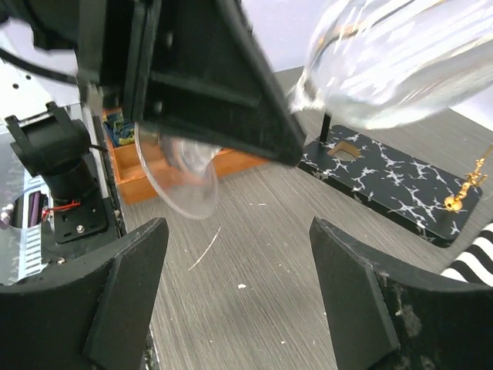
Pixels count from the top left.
Operator: Along the direction of approach, how far does the striped cloth @ (473, 265) lie ahead of the tips in millimeters?
Robot: 81
Operator: For alignment with the striped cloth @ (473, 265), would you move the gripper left or right?
Robot: right
